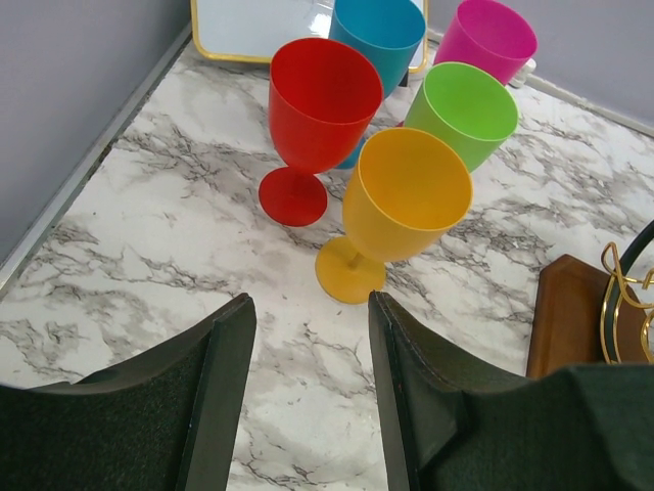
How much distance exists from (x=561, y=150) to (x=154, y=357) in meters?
0.640

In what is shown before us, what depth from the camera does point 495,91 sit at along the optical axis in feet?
1.099

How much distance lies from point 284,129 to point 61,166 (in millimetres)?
259

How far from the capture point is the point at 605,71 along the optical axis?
2.029 feet

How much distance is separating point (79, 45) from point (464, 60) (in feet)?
1.181

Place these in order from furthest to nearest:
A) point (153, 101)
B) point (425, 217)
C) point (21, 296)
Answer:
point (153, 101)
point (21, 296)
point (425, 217)

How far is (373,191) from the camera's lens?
314mm

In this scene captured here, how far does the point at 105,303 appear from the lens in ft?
1.133

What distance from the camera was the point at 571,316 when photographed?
1.434 ft

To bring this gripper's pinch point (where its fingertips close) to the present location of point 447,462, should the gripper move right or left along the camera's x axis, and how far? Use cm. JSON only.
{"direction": "right", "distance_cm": 2.5}

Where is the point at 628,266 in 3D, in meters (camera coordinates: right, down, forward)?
(0.329, 0.017, 0.436)

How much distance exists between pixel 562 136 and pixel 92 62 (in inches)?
24.25

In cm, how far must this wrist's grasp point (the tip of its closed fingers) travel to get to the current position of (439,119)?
20.8

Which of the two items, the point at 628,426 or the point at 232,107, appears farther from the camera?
the point at 232,107

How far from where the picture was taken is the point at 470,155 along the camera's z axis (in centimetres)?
31.7

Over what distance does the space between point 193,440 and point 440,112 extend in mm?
346

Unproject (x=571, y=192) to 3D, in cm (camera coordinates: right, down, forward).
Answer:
(33.0, -8.0, 54.4)

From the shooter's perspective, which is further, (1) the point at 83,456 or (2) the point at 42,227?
(2) the point at 42,227

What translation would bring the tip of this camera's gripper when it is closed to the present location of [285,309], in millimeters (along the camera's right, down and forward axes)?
(-36, 37, 232)

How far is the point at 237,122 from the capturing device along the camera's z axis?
461 millimetres

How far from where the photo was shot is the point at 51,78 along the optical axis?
0.352 m

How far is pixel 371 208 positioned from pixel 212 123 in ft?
0.920

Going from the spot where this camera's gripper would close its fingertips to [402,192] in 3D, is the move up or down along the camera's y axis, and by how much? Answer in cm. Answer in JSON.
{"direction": "up", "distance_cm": 6.4}

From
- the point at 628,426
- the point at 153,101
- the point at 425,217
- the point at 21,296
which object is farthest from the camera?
the point at 153,101

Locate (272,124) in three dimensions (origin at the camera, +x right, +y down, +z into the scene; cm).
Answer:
(-4.5, -9.7, 30.8)

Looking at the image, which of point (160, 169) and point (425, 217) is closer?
point (425, 217)

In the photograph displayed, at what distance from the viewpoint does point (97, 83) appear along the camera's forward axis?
413mm
